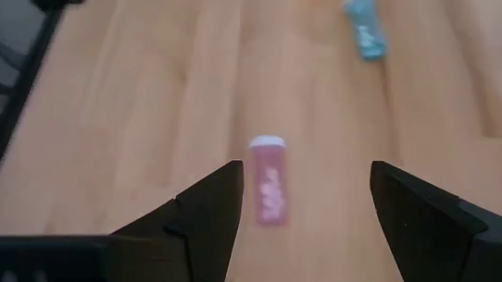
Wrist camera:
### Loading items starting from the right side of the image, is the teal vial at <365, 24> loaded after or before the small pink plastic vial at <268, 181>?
before

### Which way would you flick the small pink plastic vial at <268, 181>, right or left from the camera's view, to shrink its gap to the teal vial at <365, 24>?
right

